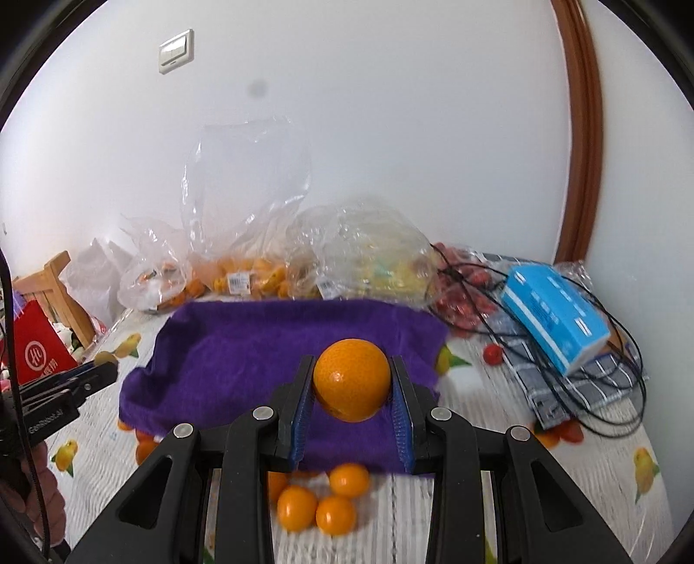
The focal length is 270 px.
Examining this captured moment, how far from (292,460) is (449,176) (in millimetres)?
484

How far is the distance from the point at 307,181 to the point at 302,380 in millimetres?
279

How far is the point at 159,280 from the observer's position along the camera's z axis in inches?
14.60

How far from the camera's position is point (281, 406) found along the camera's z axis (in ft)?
0.266

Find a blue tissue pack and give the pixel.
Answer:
(555, 317)

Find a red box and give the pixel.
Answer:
[39, 352]

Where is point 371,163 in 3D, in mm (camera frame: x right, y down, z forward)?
(33, -230, 425)

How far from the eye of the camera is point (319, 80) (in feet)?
1.123

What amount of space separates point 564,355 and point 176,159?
0.734 metres

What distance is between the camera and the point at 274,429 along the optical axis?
0.238 ft

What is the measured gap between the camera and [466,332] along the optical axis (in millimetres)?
323

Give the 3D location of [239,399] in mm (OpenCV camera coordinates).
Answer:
(-127, 118, 268)

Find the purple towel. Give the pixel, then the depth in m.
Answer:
(260,347), 0.337 m

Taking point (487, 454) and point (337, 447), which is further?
point (337, 447)

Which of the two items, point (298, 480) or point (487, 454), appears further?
point (298, 480)

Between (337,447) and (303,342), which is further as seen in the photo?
(303,342)

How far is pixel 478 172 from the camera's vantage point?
413 mm

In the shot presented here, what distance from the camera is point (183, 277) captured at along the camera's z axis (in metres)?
0.334

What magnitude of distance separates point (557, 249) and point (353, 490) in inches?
23.80

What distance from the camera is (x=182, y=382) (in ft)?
0.931
